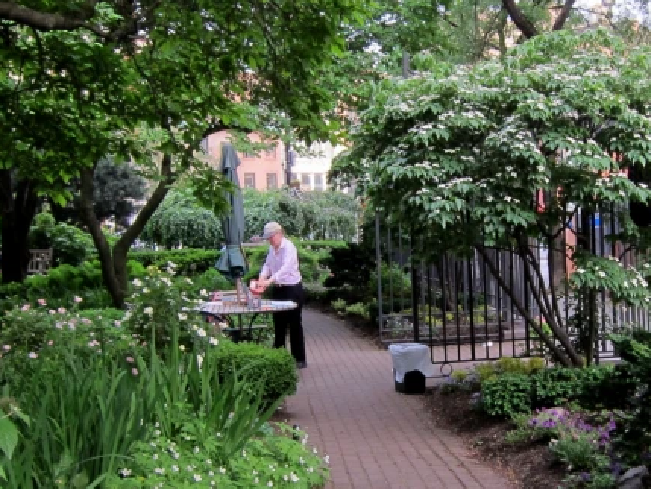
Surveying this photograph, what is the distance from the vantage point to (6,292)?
14.7 metres

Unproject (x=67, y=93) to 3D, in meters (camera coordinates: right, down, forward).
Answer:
(-2.00, -1.19, 7.02)

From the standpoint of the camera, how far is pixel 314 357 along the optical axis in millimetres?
11747

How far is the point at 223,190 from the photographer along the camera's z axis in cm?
712

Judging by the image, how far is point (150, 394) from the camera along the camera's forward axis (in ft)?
12.2

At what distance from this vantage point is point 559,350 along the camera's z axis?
752 centimetres

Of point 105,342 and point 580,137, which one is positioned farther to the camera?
point 580,137

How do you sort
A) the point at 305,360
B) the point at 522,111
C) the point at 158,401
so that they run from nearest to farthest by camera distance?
the point at 158,401 → the point at 522,111 → the point at 305,360

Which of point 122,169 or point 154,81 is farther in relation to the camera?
point 122,169

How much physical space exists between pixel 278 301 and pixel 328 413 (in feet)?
5.86

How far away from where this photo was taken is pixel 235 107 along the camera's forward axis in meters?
6.96

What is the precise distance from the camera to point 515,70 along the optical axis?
7.03m

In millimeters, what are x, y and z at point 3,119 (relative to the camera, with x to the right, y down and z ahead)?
(-2570, -1014, 7293)

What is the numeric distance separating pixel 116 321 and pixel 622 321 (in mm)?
4922

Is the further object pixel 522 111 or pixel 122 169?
pixel 122 169

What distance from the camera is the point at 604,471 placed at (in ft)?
15.6

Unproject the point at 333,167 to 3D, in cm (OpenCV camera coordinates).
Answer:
(13, -111, 1243)

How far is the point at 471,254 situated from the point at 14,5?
13.4 feet

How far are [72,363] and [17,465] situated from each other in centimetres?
111

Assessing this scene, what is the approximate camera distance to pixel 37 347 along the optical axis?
6538mm

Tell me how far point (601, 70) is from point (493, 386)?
2.77 meters

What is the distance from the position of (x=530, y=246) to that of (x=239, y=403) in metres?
3.98

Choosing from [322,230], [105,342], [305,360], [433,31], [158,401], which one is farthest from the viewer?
[322,230]
